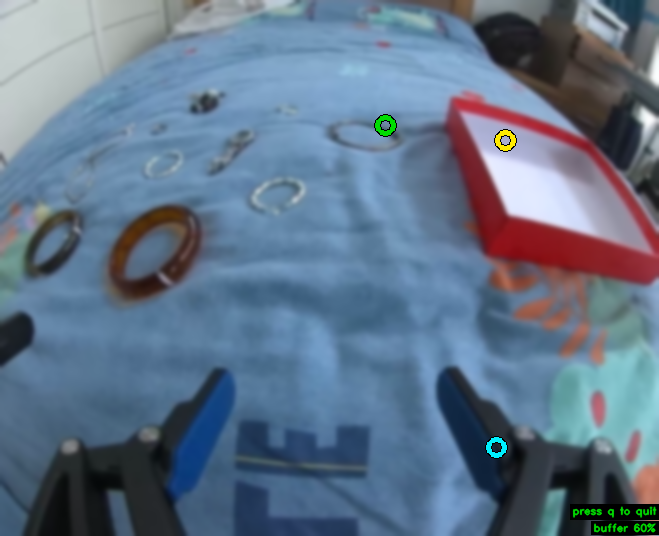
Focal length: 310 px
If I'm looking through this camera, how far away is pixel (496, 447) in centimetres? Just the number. 6.0
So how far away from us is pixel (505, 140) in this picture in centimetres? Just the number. 29.9
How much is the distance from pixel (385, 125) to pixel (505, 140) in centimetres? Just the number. 14.9
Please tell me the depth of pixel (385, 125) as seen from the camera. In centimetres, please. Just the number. 29.7
